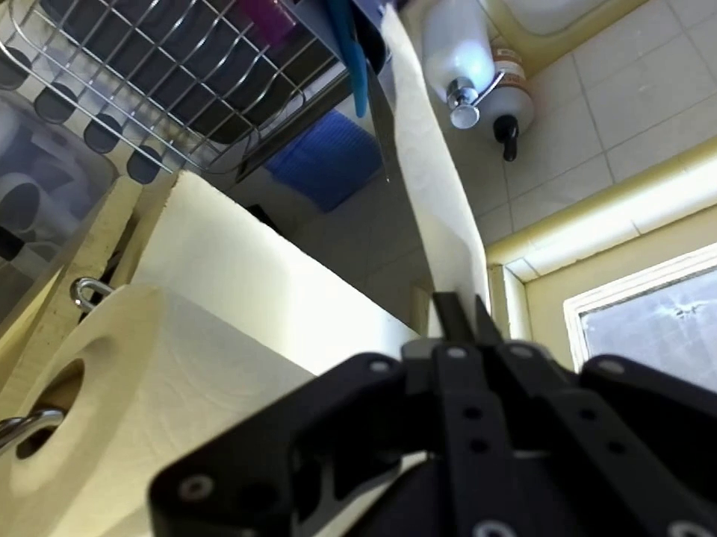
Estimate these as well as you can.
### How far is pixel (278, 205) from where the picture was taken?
Pixel (278, 205) sits about 919 mm away.

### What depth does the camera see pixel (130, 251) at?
392 mm, roughly.

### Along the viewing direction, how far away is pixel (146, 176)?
720 mm or so.

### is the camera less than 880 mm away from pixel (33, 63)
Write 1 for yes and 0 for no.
1

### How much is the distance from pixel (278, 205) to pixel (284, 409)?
Around 833 mm.

